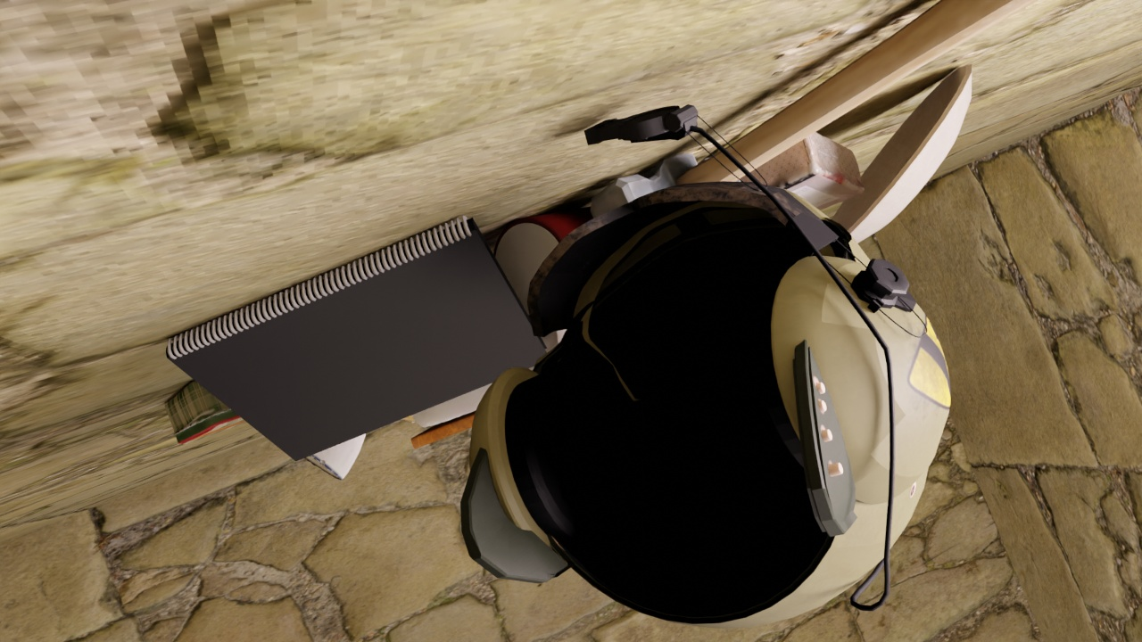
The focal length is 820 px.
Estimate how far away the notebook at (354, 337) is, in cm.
55.1
